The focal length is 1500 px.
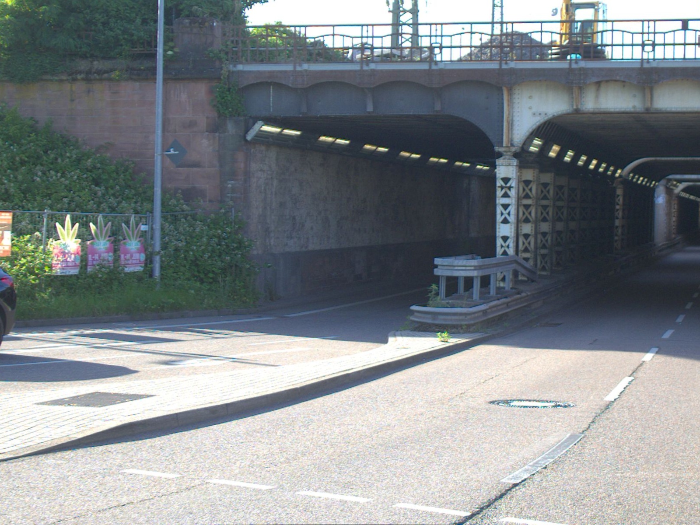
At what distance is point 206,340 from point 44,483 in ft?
50.2

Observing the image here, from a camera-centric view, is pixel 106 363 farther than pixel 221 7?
No

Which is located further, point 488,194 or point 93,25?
point 488,194

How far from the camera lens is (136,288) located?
3077 cm

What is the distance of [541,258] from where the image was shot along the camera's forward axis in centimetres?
3736

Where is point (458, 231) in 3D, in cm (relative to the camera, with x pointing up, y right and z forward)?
(120, 428, 5901)

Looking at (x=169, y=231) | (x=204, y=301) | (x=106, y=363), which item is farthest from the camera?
(x=169, y=231)

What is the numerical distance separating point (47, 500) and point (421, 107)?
2645cm

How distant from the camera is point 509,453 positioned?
11.4 m

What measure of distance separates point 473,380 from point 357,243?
26344 mm

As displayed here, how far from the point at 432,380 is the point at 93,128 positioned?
20.0 meters

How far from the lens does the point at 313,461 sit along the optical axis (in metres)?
10.7

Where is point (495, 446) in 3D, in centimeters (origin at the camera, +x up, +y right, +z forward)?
(-144, 114, 1179)

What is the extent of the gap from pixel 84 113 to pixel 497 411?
23.5 metres

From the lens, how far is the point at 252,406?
13565 mm

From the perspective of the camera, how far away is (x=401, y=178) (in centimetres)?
4933

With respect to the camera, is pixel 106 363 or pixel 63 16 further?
pixel 63 16

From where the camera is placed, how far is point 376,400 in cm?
1551

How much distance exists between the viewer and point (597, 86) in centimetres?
3320

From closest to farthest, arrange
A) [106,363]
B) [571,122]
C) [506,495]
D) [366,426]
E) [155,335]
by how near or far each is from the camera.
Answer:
[506,495] → [366,426] → [106,363] → [155,335] → [571,122]

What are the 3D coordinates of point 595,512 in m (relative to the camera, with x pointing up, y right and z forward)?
(-1.47, 1.46, 8.92)

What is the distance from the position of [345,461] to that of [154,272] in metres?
21.0

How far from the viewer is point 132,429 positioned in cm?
1157
